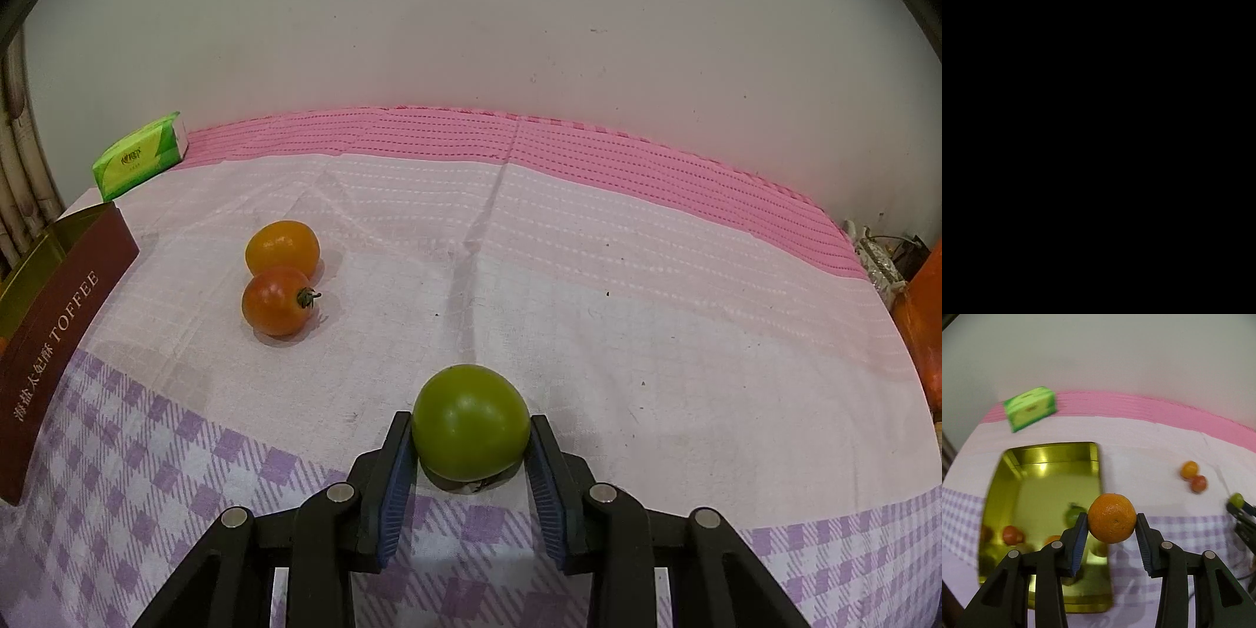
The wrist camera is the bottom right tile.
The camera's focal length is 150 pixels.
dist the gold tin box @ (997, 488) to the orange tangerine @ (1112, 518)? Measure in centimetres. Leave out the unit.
20.1
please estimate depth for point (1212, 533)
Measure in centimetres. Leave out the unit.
18.4
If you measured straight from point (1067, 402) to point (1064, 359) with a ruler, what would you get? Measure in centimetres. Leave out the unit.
14.9
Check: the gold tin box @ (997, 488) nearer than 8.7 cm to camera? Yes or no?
No.
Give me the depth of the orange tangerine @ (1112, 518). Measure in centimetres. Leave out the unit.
10.2
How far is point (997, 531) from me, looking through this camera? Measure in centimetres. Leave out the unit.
18.0
